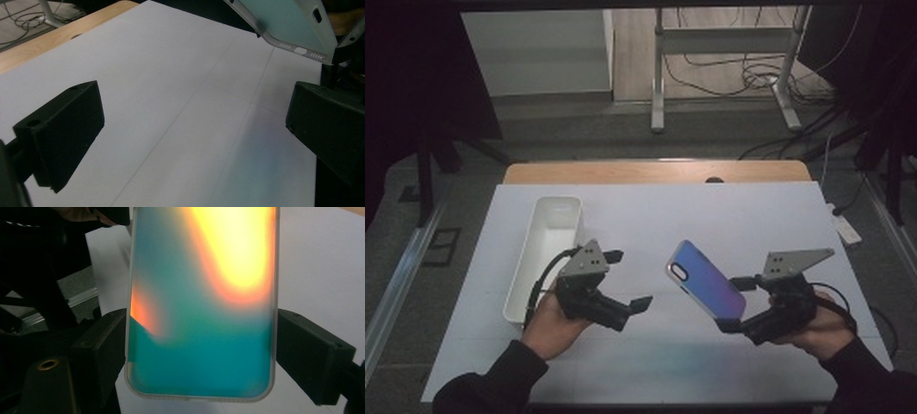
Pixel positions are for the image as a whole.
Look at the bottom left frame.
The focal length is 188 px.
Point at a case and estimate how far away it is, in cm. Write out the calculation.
Location: (202, 306)
Edges: (130, 299), (276, 304)
Span in pixels = √((276 - 130)² + (304 - 299)²) = 146 px
Physical span ≈ 6.3 cm
Distance = focal length · physical span / span in pixels = 188 · 6.3 / 146 = 8.1 cm
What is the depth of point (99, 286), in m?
0.37
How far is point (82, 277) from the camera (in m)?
1.80
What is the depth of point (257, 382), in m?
0.08
